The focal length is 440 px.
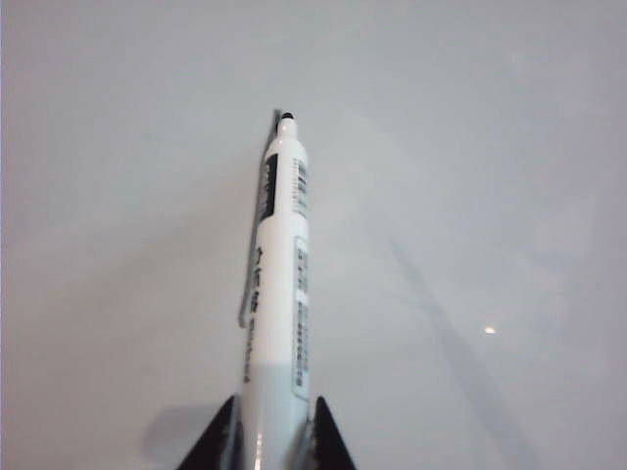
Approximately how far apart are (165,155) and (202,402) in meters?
0.151

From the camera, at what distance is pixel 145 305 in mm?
262

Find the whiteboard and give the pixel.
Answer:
(470,147)

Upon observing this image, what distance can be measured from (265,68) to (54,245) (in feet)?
0.570

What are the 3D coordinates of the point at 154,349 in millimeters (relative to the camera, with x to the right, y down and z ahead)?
(-100, 70, 271)

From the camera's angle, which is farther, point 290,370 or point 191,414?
point 191,414

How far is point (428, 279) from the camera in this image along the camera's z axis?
202 mm

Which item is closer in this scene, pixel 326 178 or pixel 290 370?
pixel 290 370

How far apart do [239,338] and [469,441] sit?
0.426 feet

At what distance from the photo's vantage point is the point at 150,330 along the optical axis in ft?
0.878

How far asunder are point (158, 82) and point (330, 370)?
167mm

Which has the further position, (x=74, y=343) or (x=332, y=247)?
(x=74, y=343)

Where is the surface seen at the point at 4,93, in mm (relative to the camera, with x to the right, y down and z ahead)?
(-172, -77, 243)

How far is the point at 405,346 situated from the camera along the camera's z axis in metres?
0.217

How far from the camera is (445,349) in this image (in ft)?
0.691

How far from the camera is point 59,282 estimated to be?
0.913 feet

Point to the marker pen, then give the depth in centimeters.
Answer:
(279, 295), 10.6 centimeters

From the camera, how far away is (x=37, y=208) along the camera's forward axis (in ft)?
0.864

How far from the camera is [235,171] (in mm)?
216
